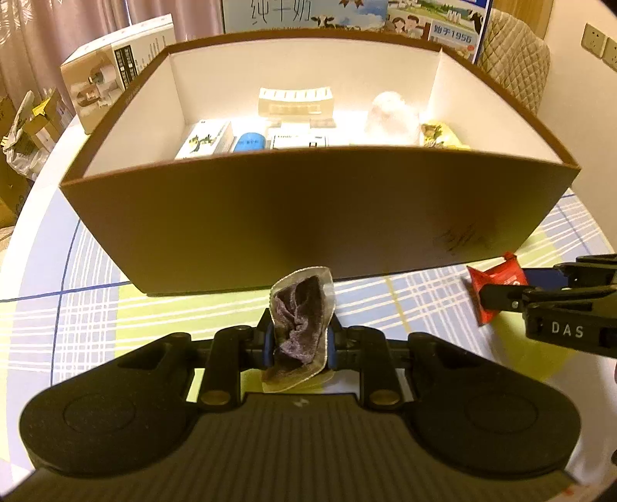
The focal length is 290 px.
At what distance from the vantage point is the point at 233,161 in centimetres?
11.3

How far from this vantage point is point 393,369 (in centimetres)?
7.3

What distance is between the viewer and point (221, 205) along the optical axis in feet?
0.436

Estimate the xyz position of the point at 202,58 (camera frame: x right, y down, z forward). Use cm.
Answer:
(-11.3, -21.5, 26.6)

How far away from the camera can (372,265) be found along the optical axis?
0.200 metres

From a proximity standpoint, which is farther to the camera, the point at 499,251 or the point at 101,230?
the point at 499,251

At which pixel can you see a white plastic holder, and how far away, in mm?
(295,101), 293 mm

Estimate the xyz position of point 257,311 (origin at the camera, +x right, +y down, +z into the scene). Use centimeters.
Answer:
(-3.1, 4.7, 20.0)

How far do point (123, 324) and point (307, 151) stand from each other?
0.189 metres

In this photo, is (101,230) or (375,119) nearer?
(101,230)

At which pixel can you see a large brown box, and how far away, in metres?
(309, 216), 0.148 metres

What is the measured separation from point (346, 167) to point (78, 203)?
13.5 centimetres

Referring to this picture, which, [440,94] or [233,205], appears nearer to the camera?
[233,205]

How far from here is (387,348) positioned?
0.286 ft

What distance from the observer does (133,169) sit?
0.107 m

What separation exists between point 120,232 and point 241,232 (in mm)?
70

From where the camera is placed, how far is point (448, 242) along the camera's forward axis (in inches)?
7.41

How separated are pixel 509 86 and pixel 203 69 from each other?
793mm

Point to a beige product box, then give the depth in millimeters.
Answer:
[115,70], 292 millimeters

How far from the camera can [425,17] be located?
37.1 centimetres
